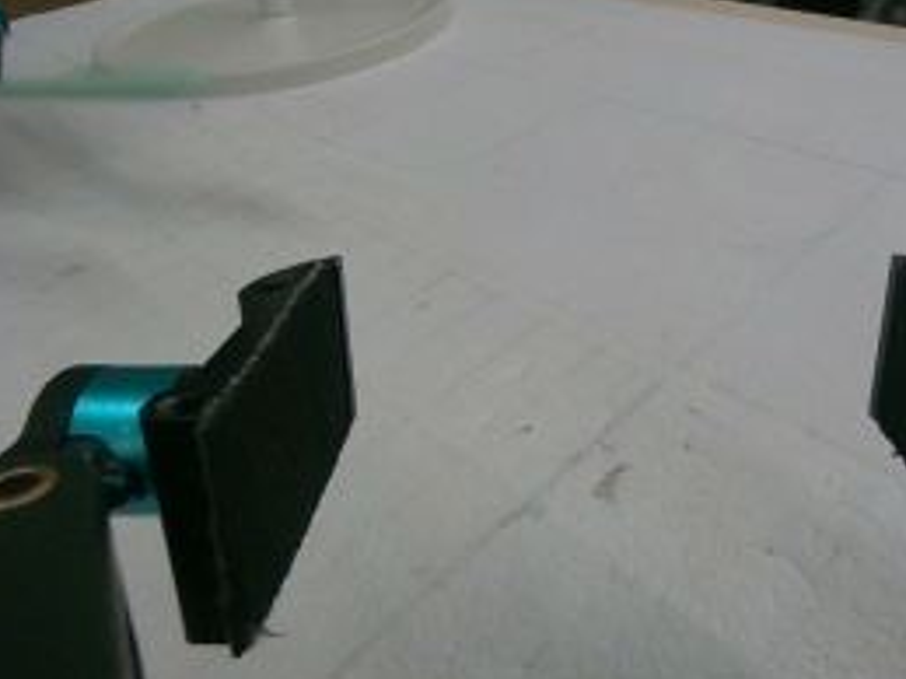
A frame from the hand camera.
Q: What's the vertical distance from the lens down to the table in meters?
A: 0.129
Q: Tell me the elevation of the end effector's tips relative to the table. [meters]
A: 0.060
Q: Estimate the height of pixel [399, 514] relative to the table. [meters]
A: 0.000
